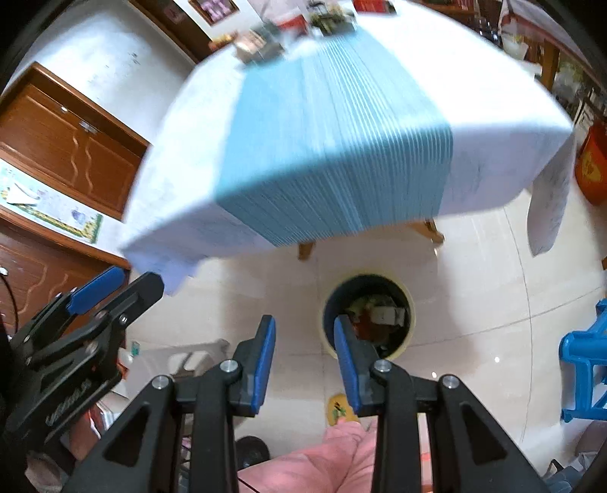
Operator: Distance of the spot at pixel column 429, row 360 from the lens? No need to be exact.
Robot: approximately 60 cm
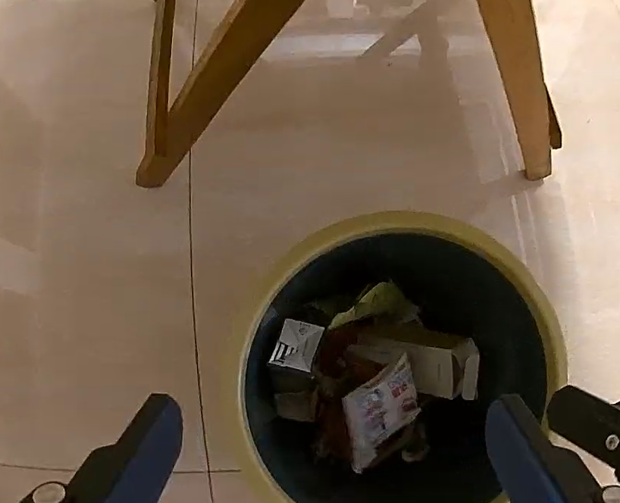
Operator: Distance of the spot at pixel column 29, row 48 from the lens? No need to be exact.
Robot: approximately 61 cm
